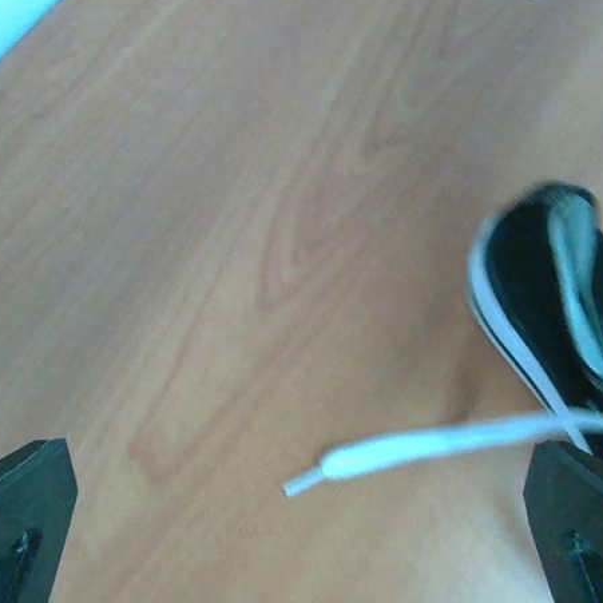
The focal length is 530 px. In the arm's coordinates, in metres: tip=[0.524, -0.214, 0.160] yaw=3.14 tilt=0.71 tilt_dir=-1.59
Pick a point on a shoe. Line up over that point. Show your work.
Shoe: at (560, 301)
Going straight down, the gripper lands at: (294, 450)
Error right in the picture ~ 0.101 m
Error up in the picture ~ 0.055 m
Picture right, in the arm's axes = (cos(yaw), sin(yaw)) = (cos(3.14), sin(3.14)) = (-1.000, 0.002)
Picture up, in the arm's axes = (-sin(yaw), cos(yaw)) = (-0.002, -1.000)
Move = error right * picture right + error up * picture up = 0.101 * (-1.000, 0.002) + 0.055 * (-0.002, -1.000) = (-0.101, -0.055) m
New position = tip + move = (0.524, -0.214) + (-0.101, -0.055) = (0.423, -0.269) m
Distance to move = sqrt((-0.101)**2 + (-0.055)**2) = 0.115 m
Already lined up (within 0.02 m)? 0.115 >= 0.02, so no
